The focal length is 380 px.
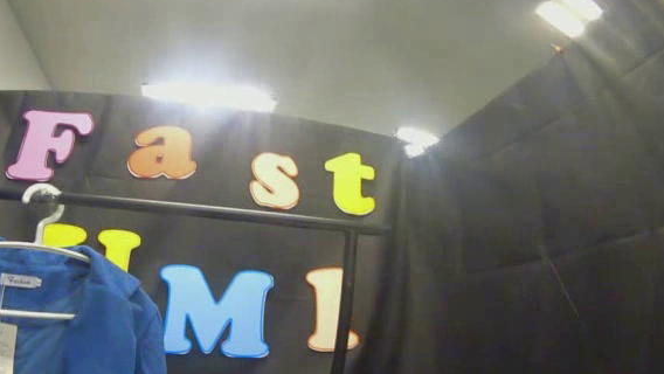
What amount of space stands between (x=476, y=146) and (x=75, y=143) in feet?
4.338

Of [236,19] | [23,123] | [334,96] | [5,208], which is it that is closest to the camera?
[5,208]

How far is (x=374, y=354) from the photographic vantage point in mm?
1074

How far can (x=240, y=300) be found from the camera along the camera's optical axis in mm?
1020

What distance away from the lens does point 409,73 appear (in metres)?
2.819

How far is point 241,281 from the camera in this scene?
3.452 ft

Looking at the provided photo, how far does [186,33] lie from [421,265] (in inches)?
89.04

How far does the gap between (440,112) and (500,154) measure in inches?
91.47

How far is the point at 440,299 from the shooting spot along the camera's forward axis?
1042 mm

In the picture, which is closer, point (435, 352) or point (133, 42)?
point (435, 352)

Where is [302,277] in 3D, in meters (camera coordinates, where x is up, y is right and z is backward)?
(-0.314, -0.085, -1.130)

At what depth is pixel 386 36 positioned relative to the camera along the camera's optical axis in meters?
2.505

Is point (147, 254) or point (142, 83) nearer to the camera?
point (147, 254)

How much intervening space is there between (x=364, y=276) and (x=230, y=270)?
43.5 centimetres

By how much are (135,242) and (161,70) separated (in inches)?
84.83

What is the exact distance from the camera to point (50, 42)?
2077mm

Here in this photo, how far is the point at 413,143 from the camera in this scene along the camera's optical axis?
154.2cm

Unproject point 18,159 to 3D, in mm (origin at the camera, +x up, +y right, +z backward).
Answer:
(153, -1016, -929)

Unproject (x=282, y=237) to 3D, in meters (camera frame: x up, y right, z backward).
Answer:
(-0.183, -0.156, -1.176)

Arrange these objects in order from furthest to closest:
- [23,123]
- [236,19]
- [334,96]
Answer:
[334,96] > [236,19] > [23,123]

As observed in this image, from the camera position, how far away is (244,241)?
1.122 m

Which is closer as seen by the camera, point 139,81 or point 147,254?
point 147,254

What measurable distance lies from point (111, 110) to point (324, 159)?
0.814 m
